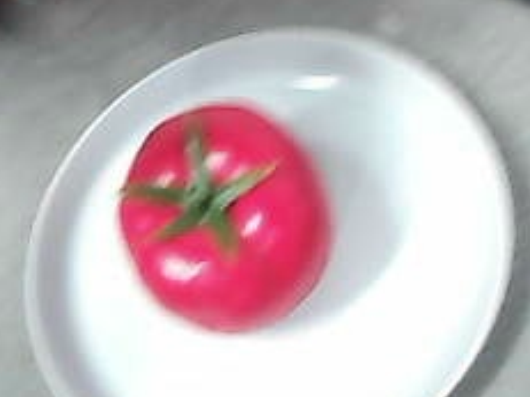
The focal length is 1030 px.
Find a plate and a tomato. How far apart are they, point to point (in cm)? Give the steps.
Plate: pixel (395, 315), depth ≈ 37.5 cm
Tomato: pixel (223, 216), depth ≈ 34.3 cm
Gap across the image ≈ 7.3 cm
Depth gap = 37.5 − 34.3 = 3.2 cm
Total distance = √(gap across the image² + depth gap²) = √(7.3² + 3.2²) = 8.0 cm
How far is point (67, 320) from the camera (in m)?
0.411
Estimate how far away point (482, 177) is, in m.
0.377
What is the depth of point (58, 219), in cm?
42.7
